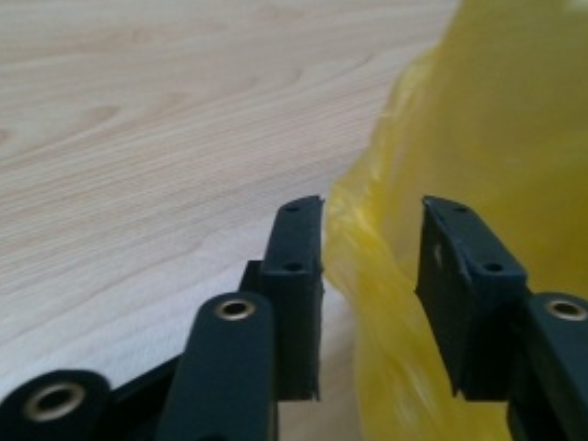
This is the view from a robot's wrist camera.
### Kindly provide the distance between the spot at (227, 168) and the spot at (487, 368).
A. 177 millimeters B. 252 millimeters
A.

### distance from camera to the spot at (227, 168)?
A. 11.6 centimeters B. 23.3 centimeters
B.

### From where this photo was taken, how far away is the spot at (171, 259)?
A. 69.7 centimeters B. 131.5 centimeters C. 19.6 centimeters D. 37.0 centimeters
C.

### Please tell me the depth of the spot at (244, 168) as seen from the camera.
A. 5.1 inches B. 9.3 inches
B.

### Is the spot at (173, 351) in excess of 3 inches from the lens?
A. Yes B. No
A.

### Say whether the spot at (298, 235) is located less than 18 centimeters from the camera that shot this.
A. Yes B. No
A.

